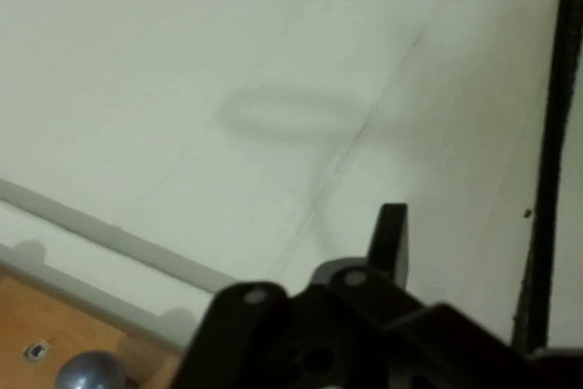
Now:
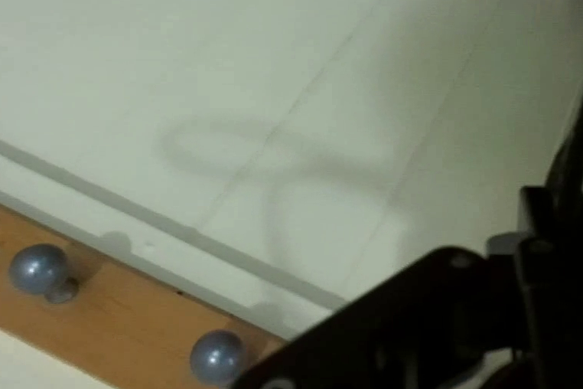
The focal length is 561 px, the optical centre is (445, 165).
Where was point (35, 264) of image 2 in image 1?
[82, 381]
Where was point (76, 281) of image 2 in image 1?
[137, 382]
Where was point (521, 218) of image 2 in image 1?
on the gripper
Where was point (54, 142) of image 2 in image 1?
[107, 198]
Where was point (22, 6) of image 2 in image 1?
[64, 45]
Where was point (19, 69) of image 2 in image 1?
[65, 117]
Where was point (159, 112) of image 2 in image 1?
[215, 153]
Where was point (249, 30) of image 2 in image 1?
[304, 44]
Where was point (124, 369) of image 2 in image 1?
out of view
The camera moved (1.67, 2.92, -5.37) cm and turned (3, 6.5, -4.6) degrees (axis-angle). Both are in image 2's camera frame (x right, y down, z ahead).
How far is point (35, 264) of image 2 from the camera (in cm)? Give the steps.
Same point in image 1: (82, 381)
Lens distortion: small
With the camera's turn undone = (82, 381) rotated by (-3, -6.5, 4.6) degrees = (-45, 400)
Shift in y = 400 - 264 = 136 px
Pixels from centre = 400 - 165 = 235 px
Depth = (focal length * move down - pixels from centre * move ahead) / shift = (561 * 2.92 - 235 * (-5.37)) / 136 = (1638.12 - (-1261.95)) / 136 = 2900.07 / 136 = 21.3 cm
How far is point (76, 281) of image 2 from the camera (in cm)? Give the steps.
Same point in image 1: (137, 382)
Lens distortion: small
With the camera's turn undone = (137, 382) rotated by (-3, -6.5, 4.6) degrees = (20, 404)
Shift in y = 404 - 281 = 123 px
Pixels from centre = 404 - 165 = 239 px
Depth = (focal length * move down - pixels from centre * move ahead) / shift = (561 * 2.92 - 239 * (-5.37)) / 123 = (1638.12 - (-1283.43)) / 123 = 2921.55 / 123 = 23.8 cm
